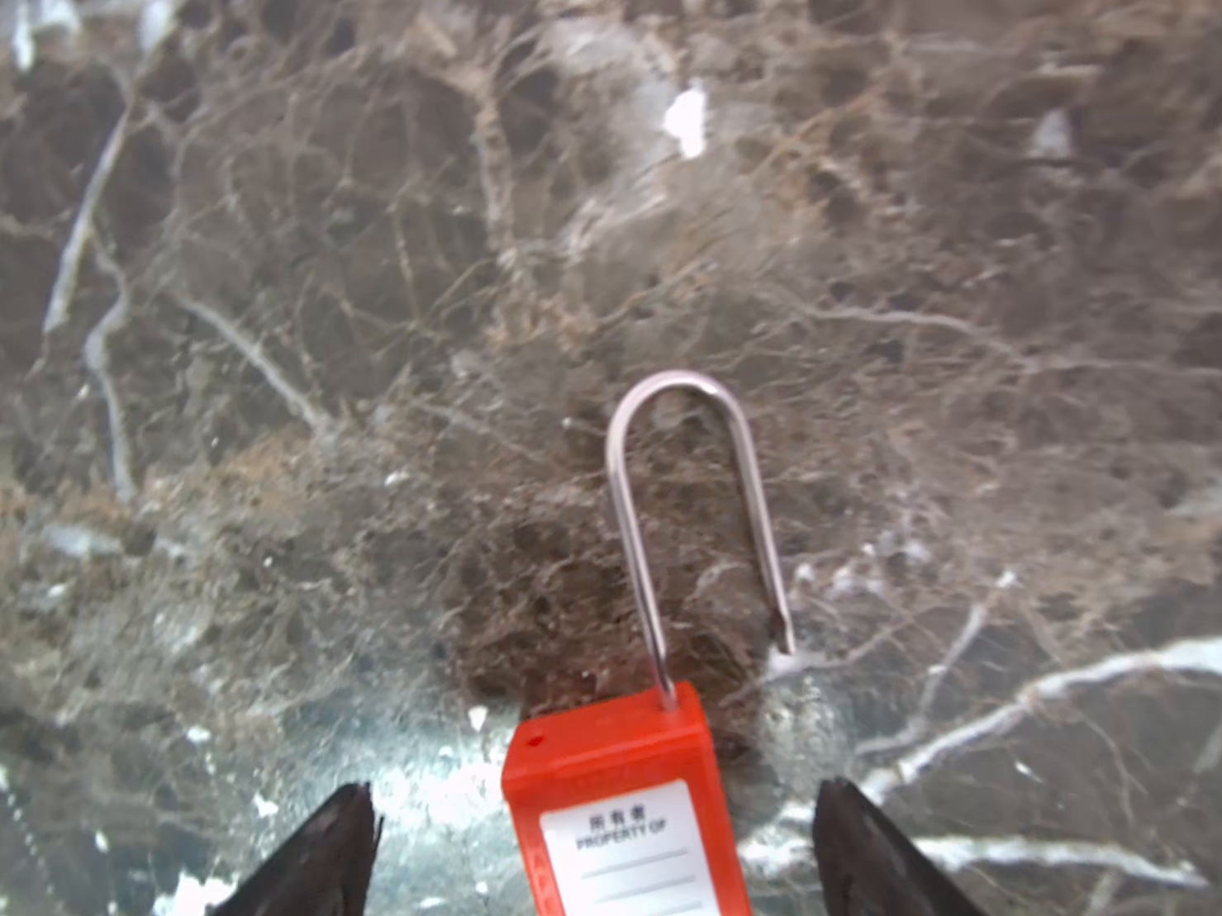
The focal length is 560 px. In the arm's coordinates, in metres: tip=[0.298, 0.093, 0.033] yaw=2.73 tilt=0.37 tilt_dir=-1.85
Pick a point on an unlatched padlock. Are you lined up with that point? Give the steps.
Unlatched padlock: pixel (630, 866)
Where the gripper would land: (586, 798)
Error right in the picture ≈ 0.008 m
Error up in the picture ≈ -0.012 m
Picture right, in the arm's axes = (cos(yaw), sin(yaw)) = (cos(2.73), sin(2.73)) = (-0.916, 0.400)
Picture up, in the arm's axes = (-sin(yaw), cos(yaw)) = (-0.400, -0.916)
Move = error right × picture right + error up × picture up = 0.008 × (-0.916, 0.400) + (-0.012) × (-0.400, -0.916) = (-0.003, 0.014) m
Target = tip + move = (0.298, 0.093) + (-0.003, 0.014) = (0.295, 0.107) m
Length of the move = √((-0.003)² + 0.014²) = 0.014 m
Lined up (within 0.02 m)? 0.014 < 0.02, so yes
